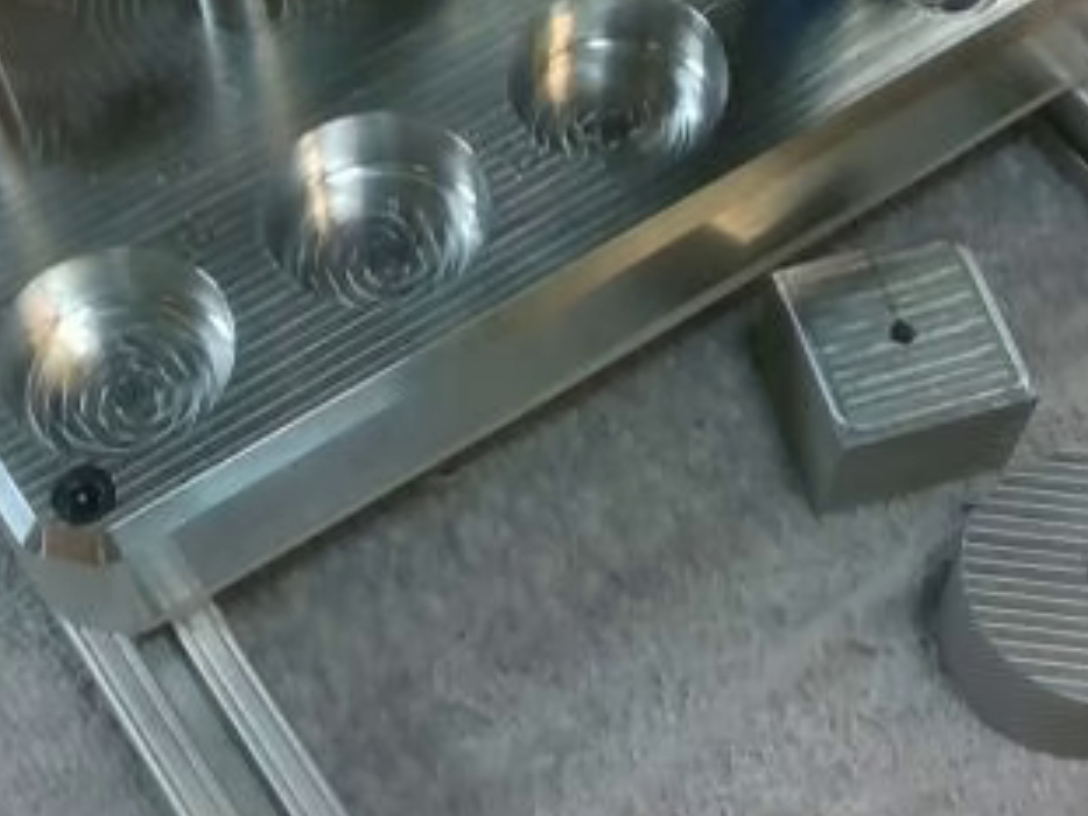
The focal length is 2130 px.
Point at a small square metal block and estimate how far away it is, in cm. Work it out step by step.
Position in the image: (897, 379)
Edge pixels: (774, 399), (1014, 337)
Size in the image = sqrt((1014 - 774)**2 + (399 - 337)**2) = 248 px
Real size ~ 4.7 cm
Depth = focal length * real size / size in the image = 2130 * 4.7 / 248 = 40.4 cm
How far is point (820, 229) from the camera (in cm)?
41.4
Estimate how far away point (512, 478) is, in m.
0.41
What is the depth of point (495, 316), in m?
0.37
